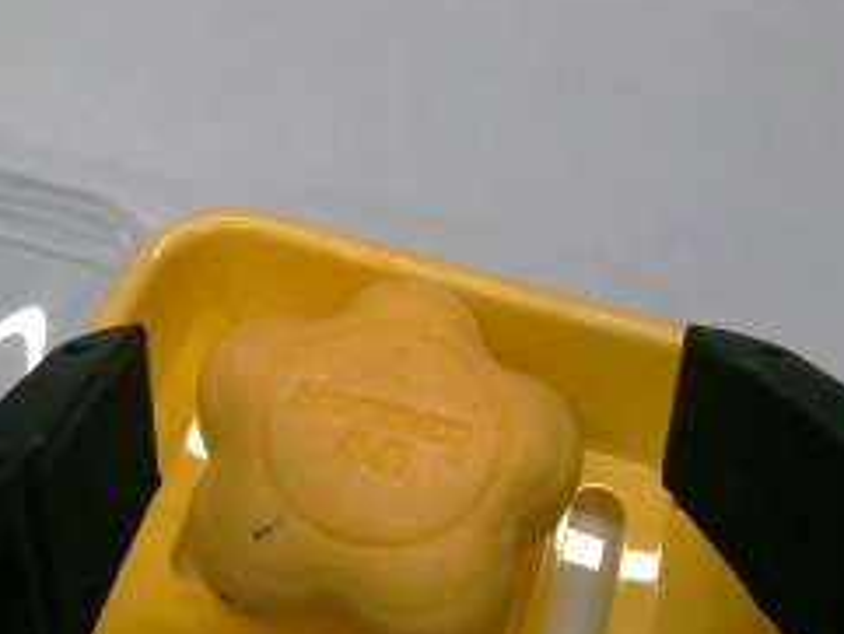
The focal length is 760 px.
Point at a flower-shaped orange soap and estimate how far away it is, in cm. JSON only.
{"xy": [386, 467], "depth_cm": 11.2}
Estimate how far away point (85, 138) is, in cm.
21.2
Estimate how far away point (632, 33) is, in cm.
23.7
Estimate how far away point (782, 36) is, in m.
0.237
